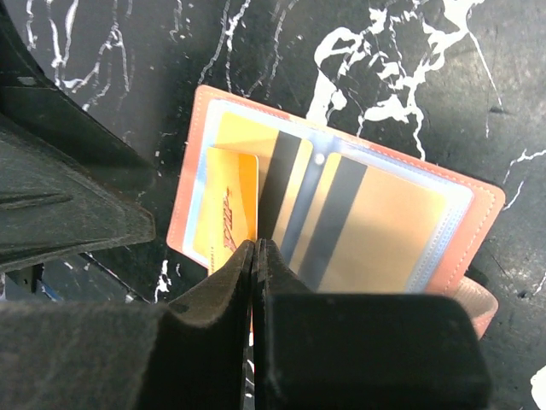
does the surface at <391, 192> exceed 10 inches in distance from the camera
Write 1 for yes and 0 for no.
0
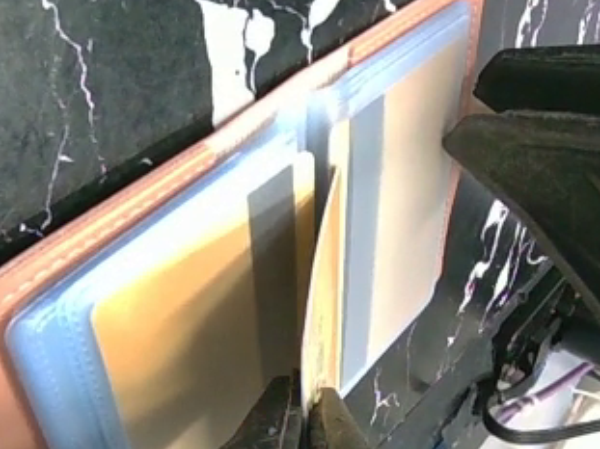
does the surface at <357, 401> exceed 5 inches in distance from the camera
Write 1 for yes and 0 for no.
1
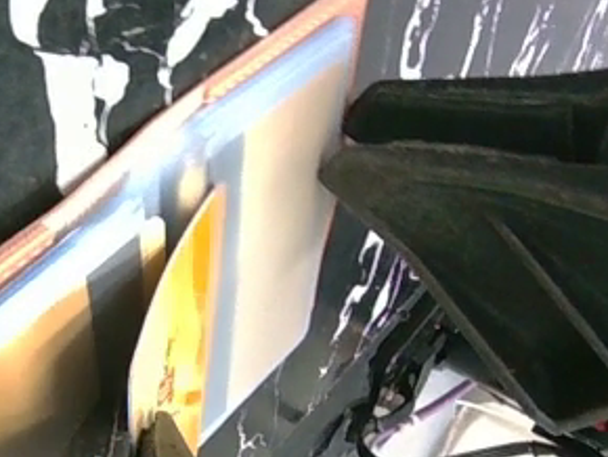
does the surface at <164, 430> exceed 12 inches in distance from the camera
Write 1 for yes and 0 for no.
0
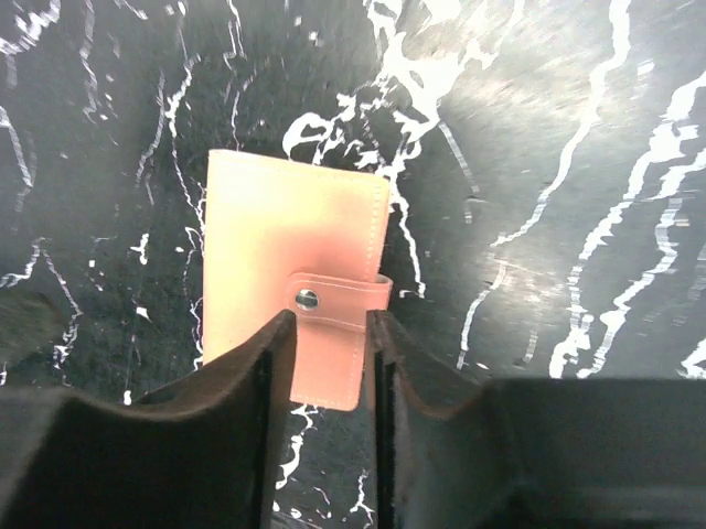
does the surface at <127, 76> exceed 9 inches in distance from the camera
Write 1 for yes and 0 for no.
0
